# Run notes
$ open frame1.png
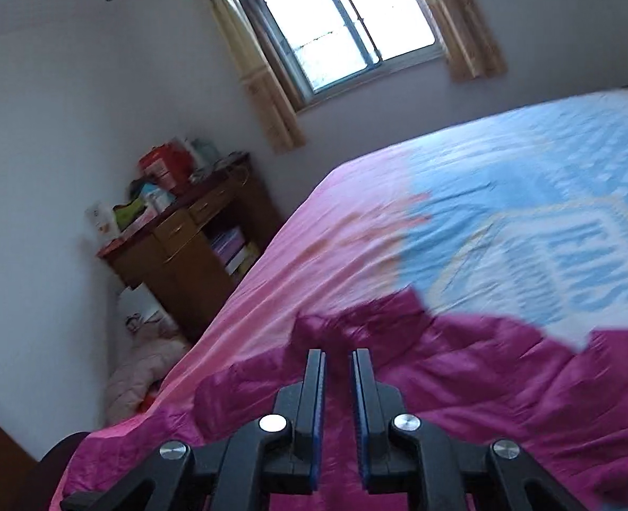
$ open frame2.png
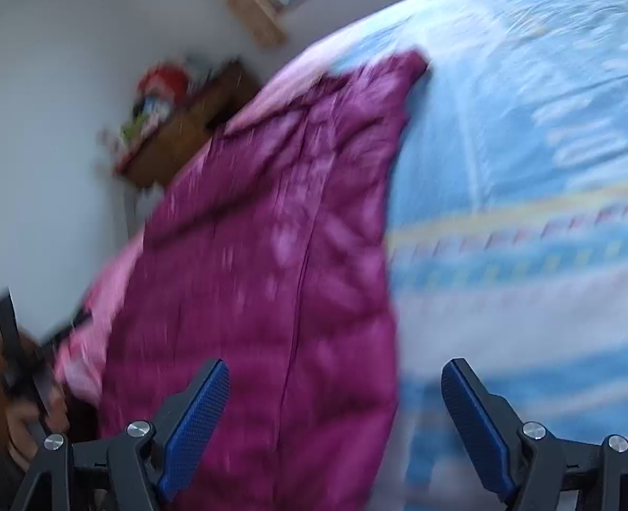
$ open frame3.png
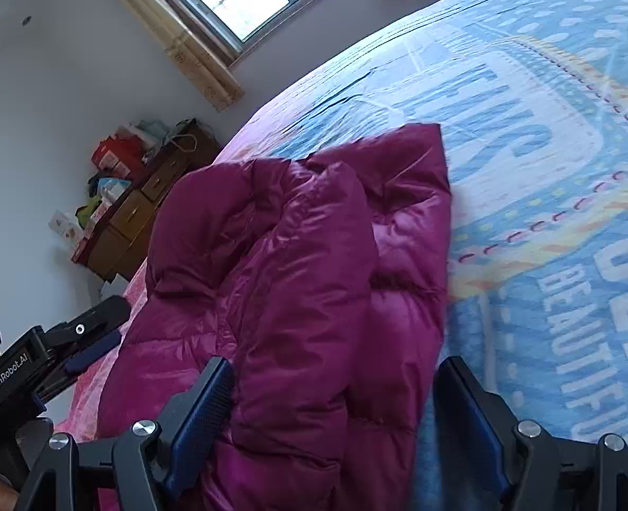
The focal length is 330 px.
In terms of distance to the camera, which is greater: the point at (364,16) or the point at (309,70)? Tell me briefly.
The point at (309,70) sits farther back.
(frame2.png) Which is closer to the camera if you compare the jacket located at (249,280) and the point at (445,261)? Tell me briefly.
The closer one is the point at (445,261).
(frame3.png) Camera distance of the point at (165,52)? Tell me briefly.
Around 162.4 cm.
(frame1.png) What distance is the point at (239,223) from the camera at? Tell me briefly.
Around 213.4 cm.
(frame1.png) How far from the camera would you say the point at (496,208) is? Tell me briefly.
52.1 cm from the camera.
